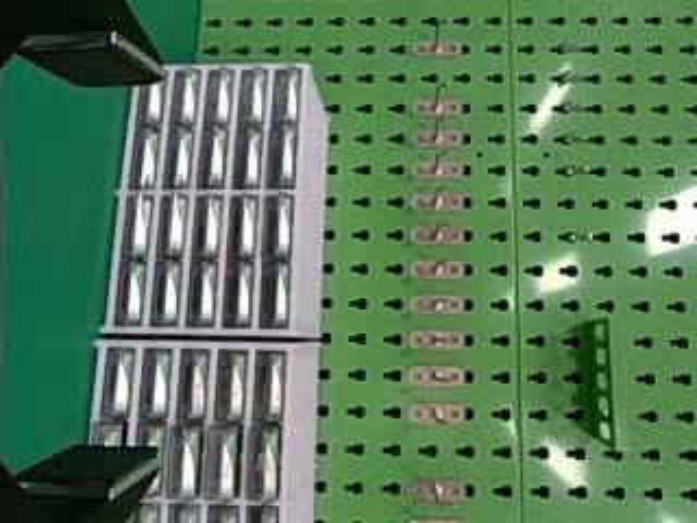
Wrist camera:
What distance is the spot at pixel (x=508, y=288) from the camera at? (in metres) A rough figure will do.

0.65 metres.

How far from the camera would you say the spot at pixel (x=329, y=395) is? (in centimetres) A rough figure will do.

65 centimetres.

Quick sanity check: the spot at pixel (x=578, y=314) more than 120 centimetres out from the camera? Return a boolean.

False

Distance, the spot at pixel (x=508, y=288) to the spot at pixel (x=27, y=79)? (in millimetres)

590 millimetres.

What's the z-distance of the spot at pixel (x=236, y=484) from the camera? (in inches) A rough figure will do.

19 inches.

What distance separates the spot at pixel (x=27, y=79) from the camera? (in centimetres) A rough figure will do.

46 centimetres.

